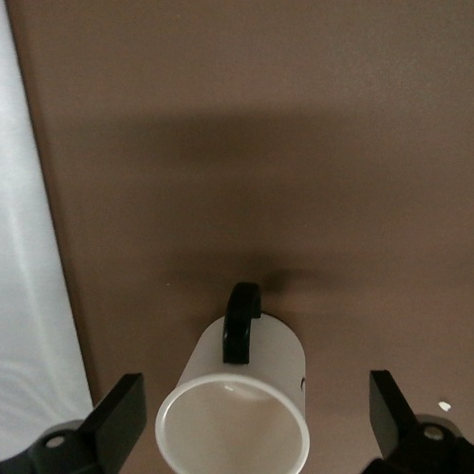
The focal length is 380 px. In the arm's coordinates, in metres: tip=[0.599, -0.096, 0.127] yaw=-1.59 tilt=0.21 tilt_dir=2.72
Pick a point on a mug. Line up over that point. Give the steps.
Mug: at (252, 395)
Where the gripper would land: (282, 263)
Offset right in the image ~ -0.027 m
Offset up in the image ~ -0.117 m
Image right, in the arm's axes = (cos(yaw), sin(yaw)) = (cos(-1.59), sin(-1.59)) = (-0.019, -1.000)
Image up, in the arm's axes = (-sin(yaw), cos(yaw)) = (1.000, -0.019)
Move = offset right * image right + offset up * image up = -0.027 * (-0.019, -1.000) + (-0.117) * (1.000, -0.019) = (-0.116, 0.029) m
Goal = tip + move = (0.599, -0.096) + (-0.116, 0.029) = (0.483, -0.067) m
Distance to move = sqrt((-0.116)**2 + 0.029**2) = 0.120 m
Lined up before moving (within 0.02 m)? 0.120 >= 0.02, so no
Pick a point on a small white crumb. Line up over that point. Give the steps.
Small white crumb: at (444, 405)
Where the gripper would land: (282, 263)
Offset right in the image ~ 0.134 m
Offset up in the image ~ -0.127 m
Image right, in the arm's axes = (cos(yaw), sin(yaw)) = (cos(-1.59), sin(-1.59)) = (-0.019, -1.000)
Image up, in the arm's axes = (-sin(yaw), cos(yaw)) = (1.000, -0.019)
Move = offset right * image right + offset up * image up = 0.134 * (-0.019, -1.000) + (-0.127) * (1.000, -0.019) = (-0.130, -0.132) m
Goal = tip + move = (0.599, -0.096) + (-0.130, -0.132) = (0.469, -0.228) m
Distance to move = sqrt((-0.130)**2 + (-0.132)**2) = 0.185 m
Lined up before moving (within 0.02 m)? 0.185 >= 0.02, so no
